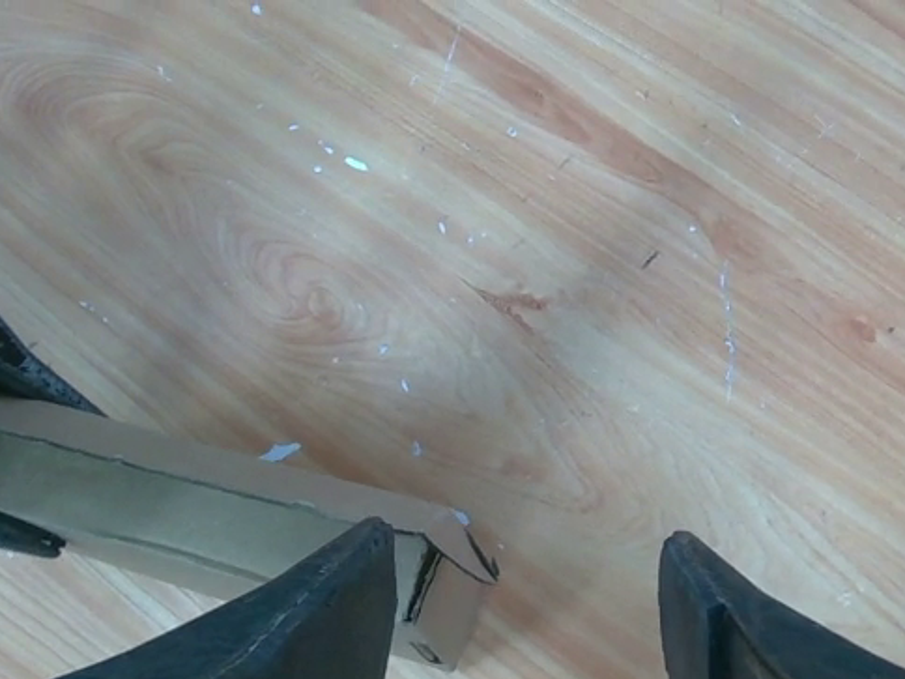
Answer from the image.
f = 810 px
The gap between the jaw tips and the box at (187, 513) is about 7.7 centimeters.
